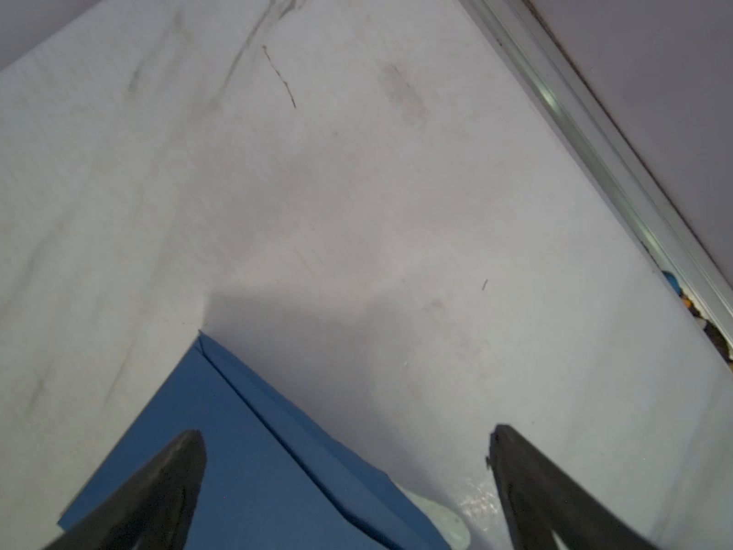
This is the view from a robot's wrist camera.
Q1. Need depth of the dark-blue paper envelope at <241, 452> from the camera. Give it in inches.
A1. 6.0 inches.

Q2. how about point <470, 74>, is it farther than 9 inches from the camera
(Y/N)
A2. N.

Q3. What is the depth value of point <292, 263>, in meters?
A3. 0.159 meters.

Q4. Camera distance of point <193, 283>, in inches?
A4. 6.1 inches.

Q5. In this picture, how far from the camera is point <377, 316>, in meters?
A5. 0.163 meters.

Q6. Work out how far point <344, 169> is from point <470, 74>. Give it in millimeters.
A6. 86 millimeters.

